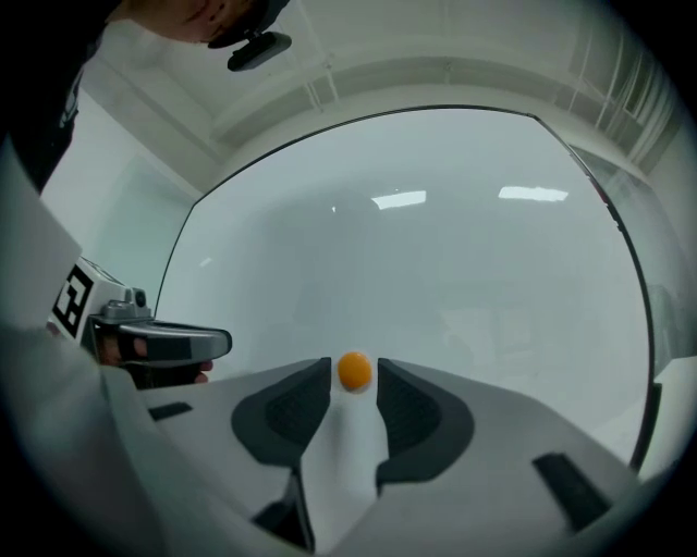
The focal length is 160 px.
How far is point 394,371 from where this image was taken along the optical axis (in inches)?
3.38

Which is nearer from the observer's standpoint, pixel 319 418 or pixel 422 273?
pixel 319 418

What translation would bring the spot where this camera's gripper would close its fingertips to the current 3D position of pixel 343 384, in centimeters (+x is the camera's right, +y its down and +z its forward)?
(0.2, 4.6, 3.1)

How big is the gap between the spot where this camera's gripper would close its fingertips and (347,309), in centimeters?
5.9

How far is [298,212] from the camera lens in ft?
0.770

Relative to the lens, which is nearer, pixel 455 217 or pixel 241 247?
pixel 455 217

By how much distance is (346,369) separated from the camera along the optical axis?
14.1 centimetres

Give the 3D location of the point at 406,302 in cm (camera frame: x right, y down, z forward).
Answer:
(5.2, 2.3, 14.4)

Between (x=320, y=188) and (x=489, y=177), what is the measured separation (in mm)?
239

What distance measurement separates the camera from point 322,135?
0.311 metres

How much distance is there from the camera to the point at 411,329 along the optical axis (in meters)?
0.136

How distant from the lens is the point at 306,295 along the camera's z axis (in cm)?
18.3

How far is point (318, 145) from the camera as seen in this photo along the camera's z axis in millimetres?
297

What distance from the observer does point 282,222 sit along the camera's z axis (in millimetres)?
240

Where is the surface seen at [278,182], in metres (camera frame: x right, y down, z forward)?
(-0.144, -0.195, 0.293)

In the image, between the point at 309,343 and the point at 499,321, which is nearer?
the point at 499,321

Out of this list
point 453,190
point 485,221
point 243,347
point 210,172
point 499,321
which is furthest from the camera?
point 210,172

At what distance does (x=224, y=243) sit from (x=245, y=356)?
240 millimetres

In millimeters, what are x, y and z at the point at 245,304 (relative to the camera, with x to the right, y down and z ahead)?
(-150, 38, 214)

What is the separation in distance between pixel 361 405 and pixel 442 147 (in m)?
0.345

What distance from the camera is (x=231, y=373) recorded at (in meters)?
0.186

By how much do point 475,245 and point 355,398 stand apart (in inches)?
7.28

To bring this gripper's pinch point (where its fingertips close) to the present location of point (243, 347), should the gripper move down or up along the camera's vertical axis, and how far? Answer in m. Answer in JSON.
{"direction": "down", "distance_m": 0.042}

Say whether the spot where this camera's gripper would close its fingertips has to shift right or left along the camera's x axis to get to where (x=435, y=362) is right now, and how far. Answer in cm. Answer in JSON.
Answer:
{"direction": "right", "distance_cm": 7.9}

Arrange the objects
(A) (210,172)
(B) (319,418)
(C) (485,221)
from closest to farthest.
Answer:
(B) (319,418) < (C) (485,221) < (A) (210,172)

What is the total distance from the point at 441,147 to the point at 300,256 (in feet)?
0.871

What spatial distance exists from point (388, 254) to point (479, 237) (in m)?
0.096
